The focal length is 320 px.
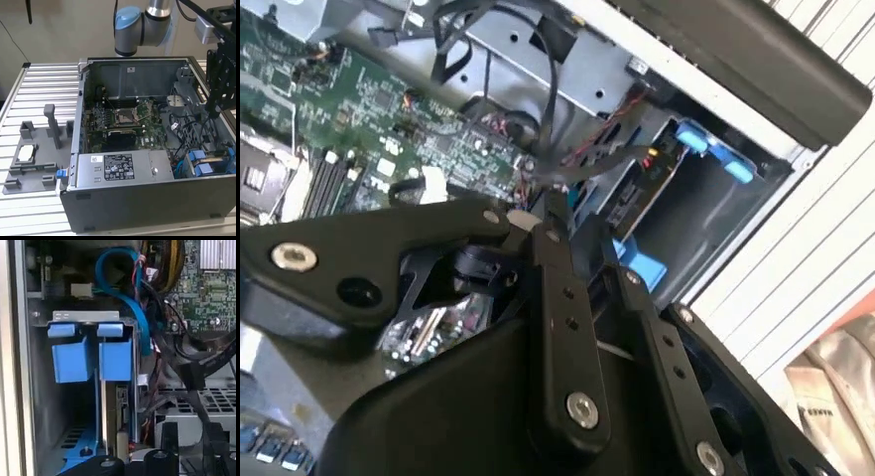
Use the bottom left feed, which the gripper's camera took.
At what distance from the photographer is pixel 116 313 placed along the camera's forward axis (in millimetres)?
214

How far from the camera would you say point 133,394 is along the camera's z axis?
0.23m

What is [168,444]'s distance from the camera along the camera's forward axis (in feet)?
0.44

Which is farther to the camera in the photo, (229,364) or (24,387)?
(229,364)

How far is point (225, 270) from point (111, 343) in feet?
0.59

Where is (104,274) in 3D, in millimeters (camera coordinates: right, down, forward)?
(-12, -73, 280)

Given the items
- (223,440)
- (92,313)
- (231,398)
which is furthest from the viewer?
(231,398)

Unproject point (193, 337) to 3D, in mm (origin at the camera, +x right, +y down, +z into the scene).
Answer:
(83, -22, 345)

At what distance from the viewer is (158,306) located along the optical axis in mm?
269

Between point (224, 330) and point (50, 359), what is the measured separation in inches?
7.31

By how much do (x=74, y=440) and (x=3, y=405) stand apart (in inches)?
5.84

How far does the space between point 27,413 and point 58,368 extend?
3.4cm

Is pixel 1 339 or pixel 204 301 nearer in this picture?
pixel 204 301

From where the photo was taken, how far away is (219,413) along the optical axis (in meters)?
0.28

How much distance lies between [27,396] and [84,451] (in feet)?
0.25

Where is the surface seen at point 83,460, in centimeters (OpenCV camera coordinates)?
(-2.6, 7.9, 26.0)

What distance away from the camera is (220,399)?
1.040ft

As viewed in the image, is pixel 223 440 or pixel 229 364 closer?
pixel 223 440

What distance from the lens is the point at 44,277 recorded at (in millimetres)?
230

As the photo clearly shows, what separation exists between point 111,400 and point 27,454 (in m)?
0.07

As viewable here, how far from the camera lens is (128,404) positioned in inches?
9.12

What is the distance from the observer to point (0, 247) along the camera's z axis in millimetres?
373

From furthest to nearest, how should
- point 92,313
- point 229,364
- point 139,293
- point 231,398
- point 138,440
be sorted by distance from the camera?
point 229,364, point 231,398, point 139,293, point 138,440, point 92,313
